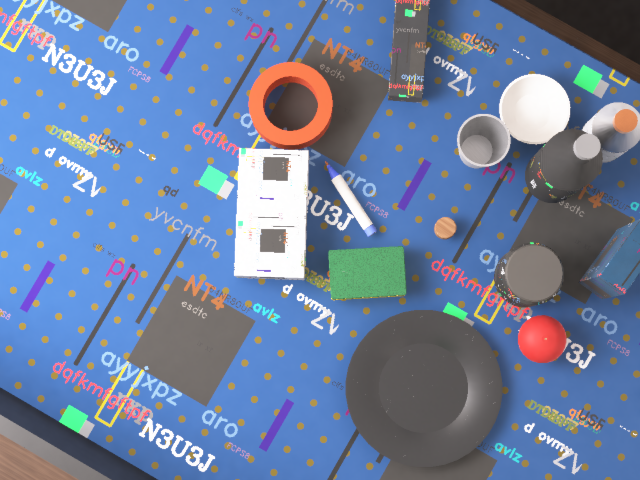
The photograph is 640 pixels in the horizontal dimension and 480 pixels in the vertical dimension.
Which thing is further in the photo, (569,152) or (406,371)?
(406,371)

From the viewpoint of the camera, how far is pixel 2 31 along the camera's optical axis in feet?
7.031

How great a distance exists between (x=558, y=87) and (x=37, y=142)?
73.0cm

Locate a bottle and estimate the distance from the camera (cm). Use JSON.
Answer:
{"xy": [564, 165], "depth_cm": 189.6}

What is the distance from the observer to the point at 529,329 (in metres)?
2.051

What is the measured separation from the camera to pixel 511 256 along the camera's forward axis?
6.534 feet

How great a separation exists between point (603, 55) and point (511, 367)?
3.278 ft

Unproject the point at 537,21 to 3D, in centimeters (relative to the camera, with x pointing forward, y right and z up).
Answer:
(290.8, 41.6, 41.8)

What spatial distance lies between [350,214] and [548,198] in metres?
0.274

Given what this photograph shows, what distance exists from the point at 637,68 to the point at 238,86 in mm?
1056

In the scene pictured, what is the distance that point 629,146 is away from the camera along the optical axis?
199.8 cm

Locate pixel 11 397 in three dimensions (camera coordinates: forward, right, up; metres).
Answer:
(2.069, -0.420, -0.214)

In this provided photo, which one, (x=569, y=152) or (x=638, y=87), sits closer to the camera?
(x=569, y=152)

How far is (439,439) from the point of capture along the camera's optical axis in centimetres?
208.4

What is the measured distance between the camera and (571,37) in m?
2.904

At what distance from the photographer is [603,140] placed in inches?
78.62

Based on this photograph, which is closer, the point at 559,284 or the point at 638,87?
the point at 559,284

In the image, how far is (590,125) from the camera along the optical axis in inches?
80.11
